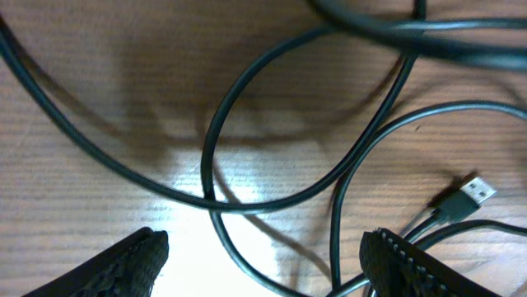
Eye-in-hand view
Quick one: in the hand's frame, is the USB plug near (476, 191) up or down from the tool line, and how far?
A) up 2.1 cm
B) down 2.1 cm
B
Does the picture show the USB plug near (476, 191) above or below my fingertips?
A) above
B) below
A
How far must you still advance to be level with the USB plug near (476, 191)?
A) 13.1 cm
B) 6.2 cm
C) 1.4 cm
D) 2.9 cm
B
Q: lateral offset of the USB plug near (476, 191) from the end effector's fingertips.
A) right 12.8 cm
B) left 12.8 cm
A
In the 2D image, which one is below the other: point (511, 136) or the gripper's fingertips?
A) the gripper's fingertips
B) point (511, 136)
A
